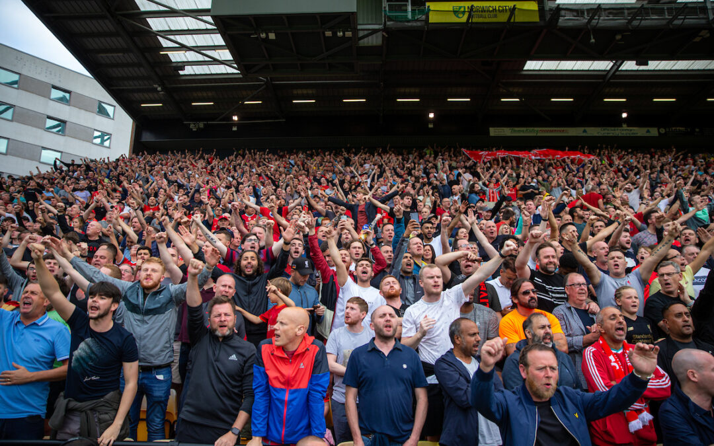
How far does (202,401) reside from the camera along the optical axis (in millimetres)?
3176

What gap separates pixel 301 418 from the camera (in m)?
3.03

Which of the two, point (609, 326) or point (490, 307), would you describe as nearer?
point (609, 326)

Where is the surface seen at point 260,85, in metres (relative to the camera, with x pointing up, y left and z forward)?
(6.73, 4.74, 18.78)

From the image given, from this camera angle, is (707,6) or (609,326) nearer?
(609,326)

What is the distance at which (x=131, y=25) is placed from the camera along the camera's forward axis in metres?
15.2

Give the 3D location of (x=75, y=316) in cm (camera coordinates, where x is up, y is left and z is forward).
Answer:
(-82, 247, 337)

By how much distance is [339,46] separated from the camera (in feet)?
48.3

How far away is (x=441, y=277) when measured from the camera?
3854mm

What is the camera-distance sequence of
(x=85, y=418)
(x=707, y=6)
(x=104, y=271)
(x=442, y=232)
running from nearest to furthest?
(x=85, y=418) → (x=104, y=271) → (x=442, y=232) → (x=707, y=6)

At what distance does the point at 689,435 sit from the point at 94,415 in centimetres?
447

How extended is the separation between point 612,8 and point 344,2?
389 inches

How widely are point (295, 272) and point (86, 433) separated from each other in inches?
97.5

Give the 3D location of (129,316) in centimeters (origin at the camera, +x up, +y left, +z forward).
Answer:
(-93, 227, 382)

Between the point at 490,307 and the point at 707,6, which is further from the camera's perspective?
the point at 707,6

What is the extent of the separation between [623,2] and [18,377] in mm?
20587

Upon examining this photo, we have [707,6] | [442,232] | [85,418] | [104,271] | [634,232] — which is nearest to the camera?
[85,418]

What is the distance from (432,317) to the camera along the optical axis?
3713 millimetres

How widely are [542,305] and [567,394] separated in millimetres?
1720

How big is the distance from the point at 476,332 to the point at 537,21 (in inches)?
561

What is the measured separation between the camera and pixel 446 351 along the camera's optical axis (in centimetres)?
355

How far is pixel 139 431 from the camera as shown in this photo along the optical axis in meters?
3.90

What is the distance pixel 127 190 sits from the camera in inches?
481
